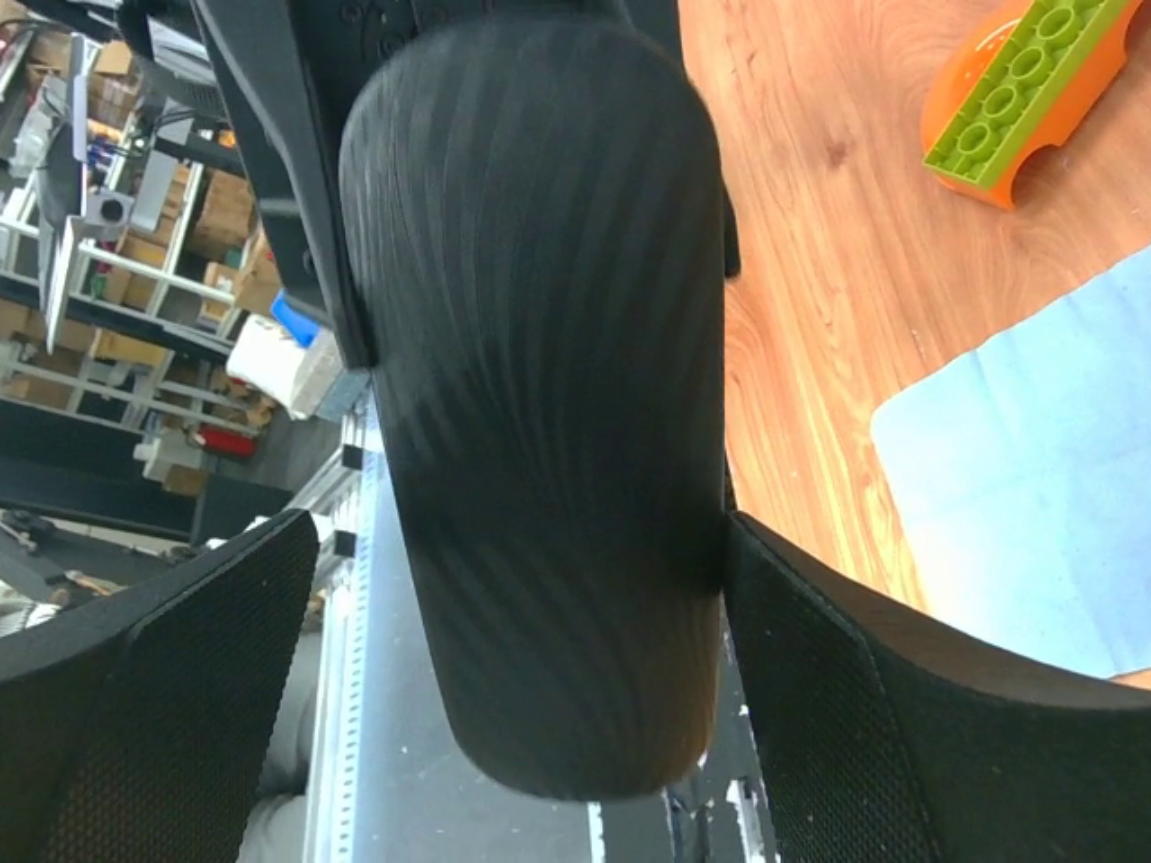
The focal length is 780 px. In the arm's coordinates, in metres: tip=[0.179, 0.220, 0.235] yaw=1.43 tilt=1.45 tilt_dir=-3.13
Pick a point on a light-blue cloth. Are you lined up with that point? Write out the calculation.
Light-blue cloth: pixel (1094, 450)
Spot straight below the gripper: (514, 528)
Offset right in the image ≈ 0.039 m
Offset up in the image ≈ 0.072 m
Image right, in the arm's axes = (cos(yaw), sin(yaw)) = (cos(1.43), sin(1.43)) = (0.140, 0.990)
Image up, in the arm's axes = (-sin(yaw), cos(yaw)) = (-0.990, 0.140)
Move = offset right · image right + offset up · image up = 0.039 · (0.140, 0.990) + 0.072 · (-0.990, 0.140) = (-0.066, 0.049) m
Goal = tip + move = (0.179, 0.220) + (-0.066, 0.049) = (0.113, 0.269) m
Distance to move = √((-0.066)² + 0.049²) = 0.082 m
Lined up (within 0.02 m)? 0.082 ≥ 0.02, so no
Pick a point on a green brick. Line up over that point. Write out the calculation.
Green brick: pixel (1020, 99)
Spot straight below the gripper: (514, 528)
Offset right in the image ≈ 0.068 m
Offset up in the image ≈ 0.207 m
Image right, in the arm's axes = (cos(yaw), sin(yaw)) = (cos(1.43), sin(1.43)) = (0.140, 0.990)
Image up, in the arm's axes = (-sin(yaw), cos(yaw)) = (-0.990, 0.140)
Move = offset right · image right + offset up · image up = 0.068 · (0.140, 0.990) + 0.207 · (-0.990, 0.140) = (-0.195, 0.096) m
Goal = tip + move = (0.179, 0.220) + (-0.195, 0.096) = (-0.016, 0.316) m
Distance to move = √((-0.195)² + 0.096²) = 0.217 m
Lined up to begin with (within 0.02 m)? 0.217 ≥ 0.02, so no
